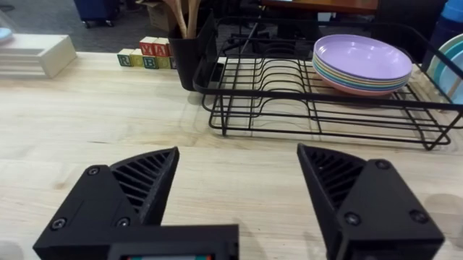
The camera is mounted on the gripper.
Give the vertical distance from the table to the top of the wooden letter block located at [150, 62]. Its top is 2.4 cm up.
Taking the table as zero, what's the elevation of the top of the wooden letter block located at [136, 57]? Its top is 3.1 cm up.
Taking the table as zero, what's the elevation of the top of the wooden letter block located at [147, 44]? It reaches 6.0 cm.
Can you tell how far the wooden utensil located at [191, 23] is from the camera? Its depth is about 45.1 cm.
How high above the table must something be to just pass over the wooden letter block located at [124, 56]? It reaches 2.9 cm.
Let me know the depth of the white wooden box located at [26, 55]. The camera is 55.0 cm from the white wooden box located at [26, 55].
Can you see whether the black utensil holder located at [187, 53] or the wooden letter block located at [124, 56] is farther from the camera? The wooden letter block is further away.
